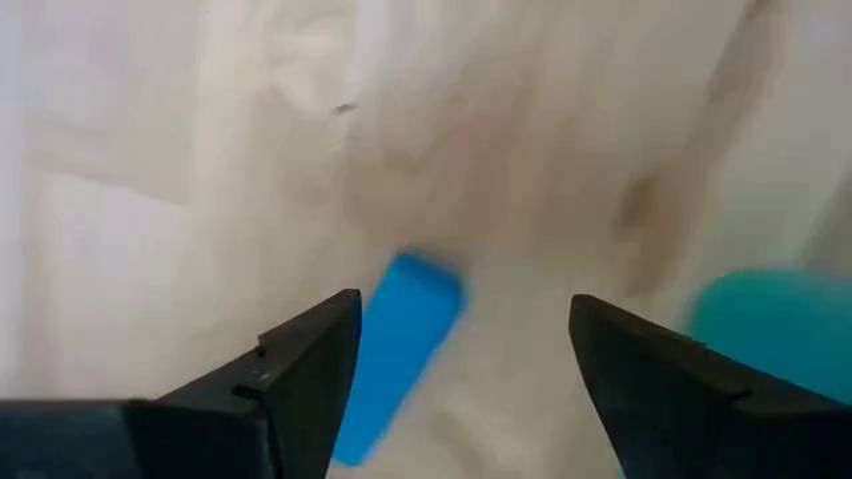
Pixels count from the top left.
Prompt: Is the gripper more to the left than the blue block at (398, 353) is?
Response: No.

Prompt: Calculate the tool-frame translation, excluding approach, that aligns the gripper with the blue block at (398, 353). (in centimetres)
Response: Left: 2.0 cm, down: 2.7 cm.

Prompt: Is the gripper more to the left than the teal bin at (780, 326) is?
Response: Yes.

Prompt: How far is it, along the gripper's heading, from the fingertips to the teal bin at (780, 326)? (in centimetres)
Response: 2.5 cm.

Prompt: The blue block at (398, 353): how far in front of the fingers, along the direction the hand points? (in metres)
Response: 0.025 m.

